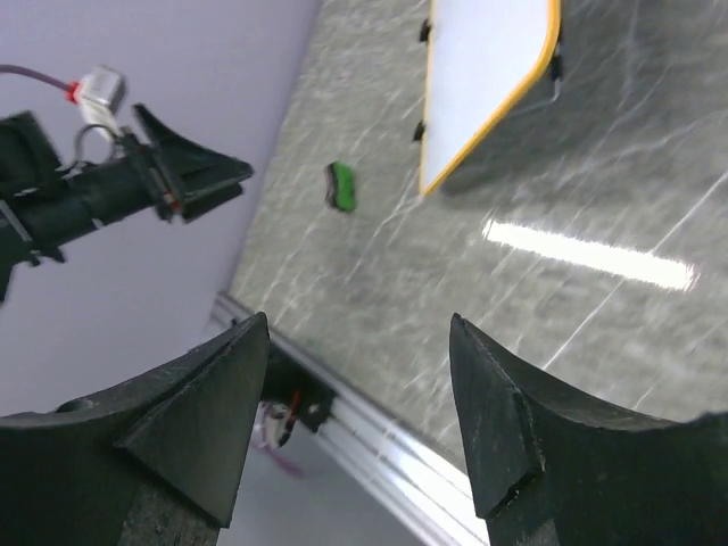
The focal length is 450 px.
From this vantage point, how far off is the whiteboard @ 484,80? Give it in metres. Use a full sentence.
The whiteboard @ 484,80 is at a depth of 0.374 metres.
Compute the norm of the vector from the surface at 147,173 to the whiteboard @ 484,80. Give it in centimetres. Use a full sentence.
Going straight from the surface at 147,173 to the whiteboard @ 484,80 covers 31.9 centimetres.
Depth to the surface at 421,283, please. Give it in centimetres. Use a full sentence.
The depth of the surface at 421,283 is 55.0 centimetres.
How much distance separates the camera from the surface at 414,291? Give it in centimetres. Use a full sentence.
The distance between the lens and the surface at 414,291 is 55.5 centimetres.
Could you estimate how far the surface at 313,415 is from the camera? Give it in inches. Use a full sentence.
In this image, the depth of the surface at 313,415 is roughly 24.3 inches.
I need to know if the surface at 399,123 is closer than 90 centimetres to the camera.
Yes.
